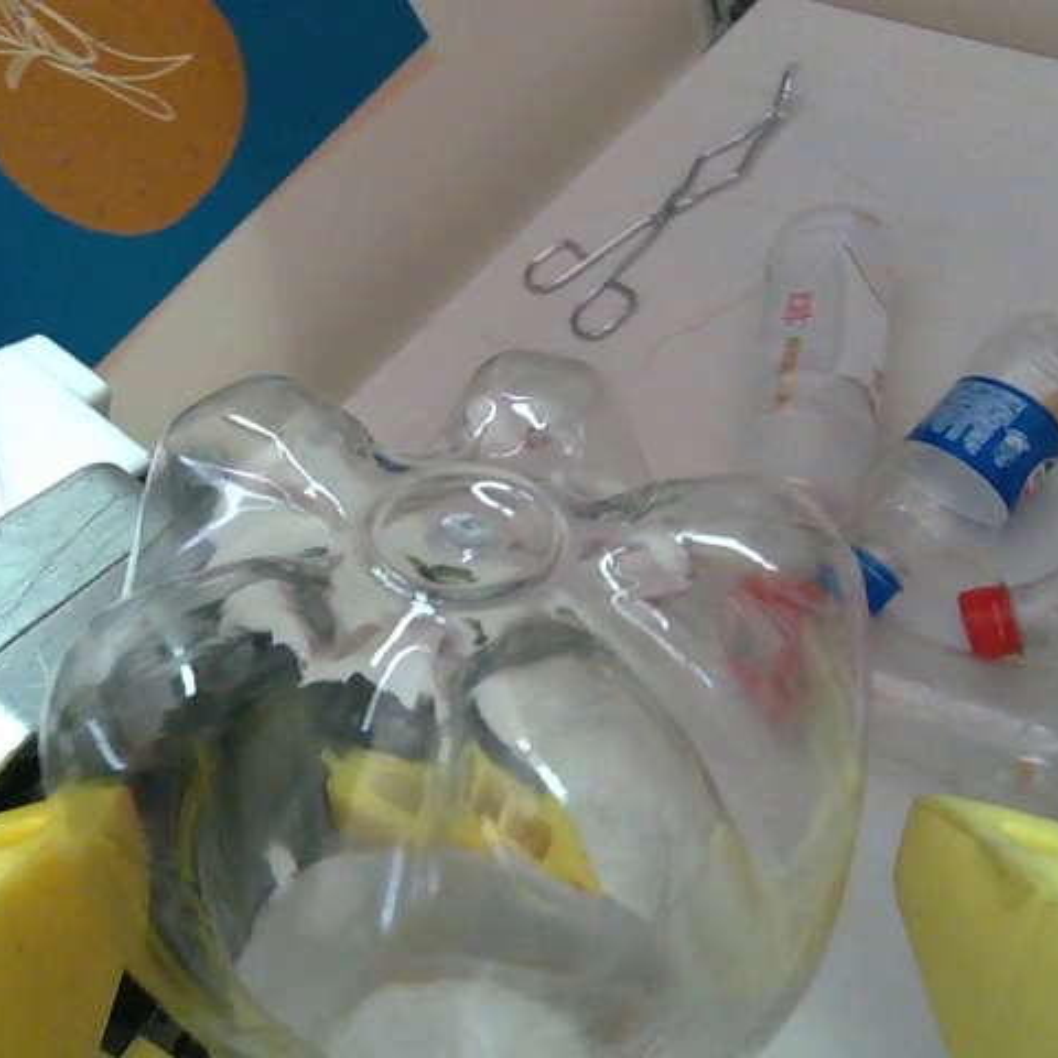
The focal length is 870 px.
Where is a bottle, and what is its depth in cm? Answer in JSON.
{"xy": [1032, 391], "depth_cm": 37.4}
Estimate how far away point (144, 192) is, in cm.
55.4
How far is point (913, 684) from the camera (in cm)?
37.3
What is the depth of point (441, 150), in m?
0.655
